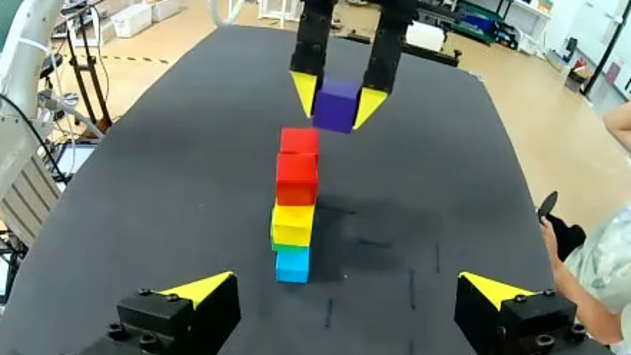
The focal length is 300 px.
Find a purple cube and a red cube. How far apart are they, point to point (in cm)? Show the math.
Purple cube: at (338, 96), depth ~ 21.9 cm
Red cube: at (296, 168), depth ~ 22.4 cm
Offset across the image ~ 6.1 cm
Depth offset = 22.4 - 21.9 = 0.5 cm
Distance = sqrt(offset across the image**2 + depth offset**2) = sqrt(6.1**2 + 0.5**2) = 6.1 cm
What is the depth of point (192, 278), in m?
0.253
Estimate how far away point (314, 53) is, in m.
0.203
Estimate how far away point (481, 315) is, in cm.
8.1
